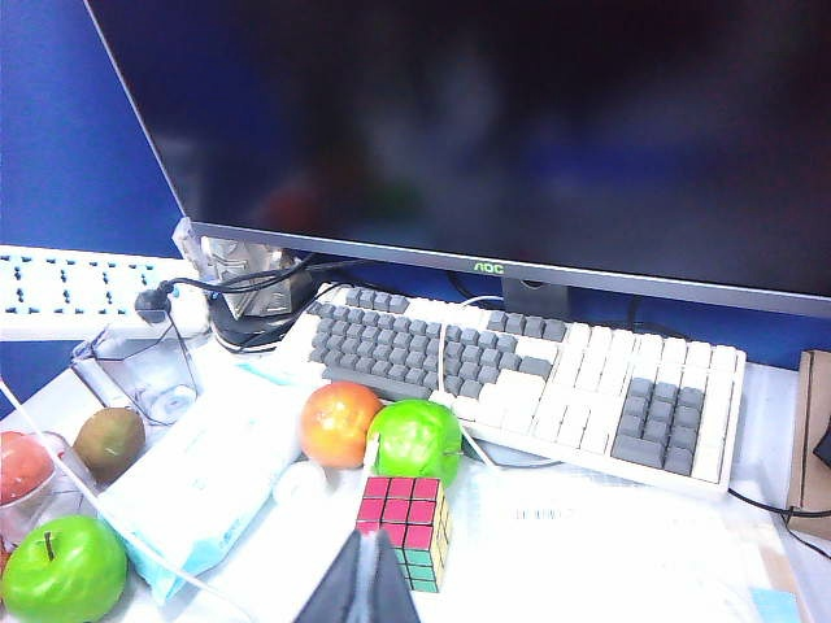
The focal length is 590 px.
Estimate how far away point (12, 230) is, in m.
0.639
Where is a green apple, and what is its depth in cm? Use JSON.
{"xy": [420, 434], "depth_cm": 46.3}
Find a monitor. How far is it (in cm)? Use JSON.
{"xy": [632, 146], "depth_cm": 34.4}
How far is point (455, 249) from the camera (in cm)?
45.6
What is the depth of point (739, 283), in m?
0.372
